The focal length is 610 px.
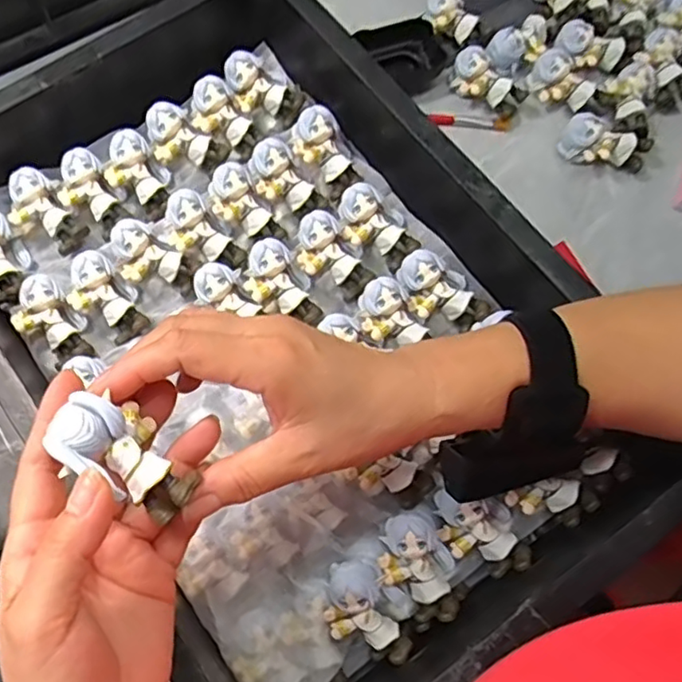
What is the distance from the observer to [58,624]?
181mm

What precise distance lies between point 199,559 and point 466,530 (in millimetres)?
158

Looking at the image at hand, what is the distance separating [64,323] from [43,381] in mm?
42

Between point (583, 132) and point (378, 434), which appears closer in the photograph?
point (378, 434)

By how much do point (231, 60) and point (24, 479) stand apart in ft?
1.124

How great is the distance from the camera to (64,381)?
0.807 ft

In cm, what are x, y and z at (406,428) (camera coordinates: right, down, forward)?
(2.7, 4.0, 26.9)

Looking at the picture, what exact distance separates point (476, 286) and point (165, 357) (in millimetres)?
250

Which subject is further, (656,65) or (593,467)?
(656,65)

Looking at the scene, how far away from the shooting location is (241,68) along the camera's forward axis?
0.453 meters

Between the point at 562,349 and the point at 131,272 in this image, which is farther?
the point at 131,272

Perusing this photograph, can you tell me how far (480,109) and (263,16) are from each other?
177 millimetres

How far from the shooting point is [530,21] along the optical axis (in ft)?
1.685

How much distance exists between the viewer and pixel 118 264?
0.398 m

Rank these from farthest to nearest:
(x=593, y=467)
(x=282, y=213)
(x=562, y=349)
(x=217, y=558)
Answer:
(x=282, y=213), (x=593, y=467), (x=217, y=558), (x=562, y=349)

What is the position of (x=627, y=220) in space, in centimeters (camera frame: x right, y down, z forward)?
(20.3, -8.3, 48.5)

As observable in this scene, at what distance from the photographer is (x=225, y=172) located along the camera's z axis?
0.418m

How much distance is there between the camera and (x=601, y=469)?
0.377 m

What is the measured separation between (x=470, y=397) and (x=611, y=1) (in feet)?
1.301

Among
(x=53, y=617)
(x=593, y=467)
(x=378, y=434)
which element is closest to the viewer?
(x=53, y=617)

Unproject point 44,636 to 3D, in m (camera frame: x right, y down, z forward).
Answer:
(-0.097, 0.096, 0.178)

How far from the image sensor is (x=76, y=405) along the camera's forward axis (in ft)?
0.734

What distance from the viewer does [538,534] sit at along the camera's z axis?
0.383m
